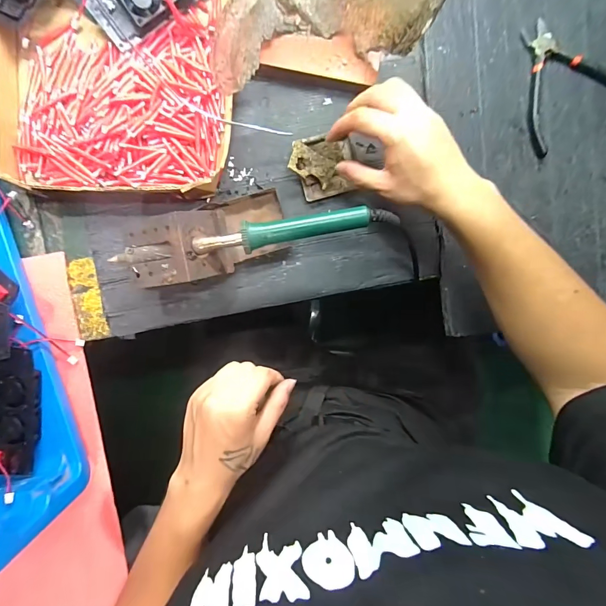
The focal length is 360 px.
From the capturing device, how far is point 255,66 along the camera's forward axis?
387 millimetres

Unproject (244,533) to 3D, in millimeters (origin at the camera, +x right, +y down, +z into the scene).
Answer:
(-50, 192, 291)

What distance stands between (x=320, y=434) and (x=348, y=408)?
3.16 inches

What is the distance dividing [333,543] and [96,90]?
1.584 ft

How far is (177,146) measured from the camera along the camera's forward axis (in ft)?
1.266

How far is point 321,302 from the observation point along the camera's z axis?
1.113 metres

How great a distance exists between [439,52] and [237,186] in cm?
28.6

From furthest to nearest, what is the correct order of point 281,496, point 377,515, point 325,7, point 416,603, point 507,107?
point 507,107, point 325,7, point 281,496, point 377,515, point 416,603

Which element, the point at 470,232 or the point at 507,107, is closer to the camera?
the point at 470,232

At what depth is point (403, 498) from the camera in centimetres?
30.9

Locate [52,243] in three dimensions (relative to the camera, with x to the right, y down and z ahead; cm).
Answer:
(-29.4, -6.9, 39.3)

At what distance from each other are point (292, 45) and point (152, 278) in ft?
0.987

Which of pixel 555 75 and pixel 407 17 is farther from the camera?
pixel 555 75

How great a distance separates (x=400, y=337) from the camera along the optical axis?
82.3 cm

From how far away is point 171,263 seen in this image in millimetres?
346

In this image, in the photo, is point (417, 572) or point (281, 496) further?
point (281, 496)

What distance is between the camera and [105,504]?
39.9 cm

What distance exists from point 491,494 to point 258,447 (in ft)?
0.642

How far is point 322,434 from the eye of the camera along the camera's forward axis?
1.378 feet

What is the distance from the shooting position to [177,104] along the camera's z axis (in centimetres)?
38.6

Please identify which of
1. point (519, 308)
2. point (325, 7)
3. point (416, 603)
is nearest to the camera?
point (416, 603)

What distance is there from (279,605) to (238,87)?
17.22 inches

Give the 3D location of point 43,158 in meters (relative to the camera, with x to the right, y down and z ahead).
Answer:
(-0.282, -0.155, 0.364)
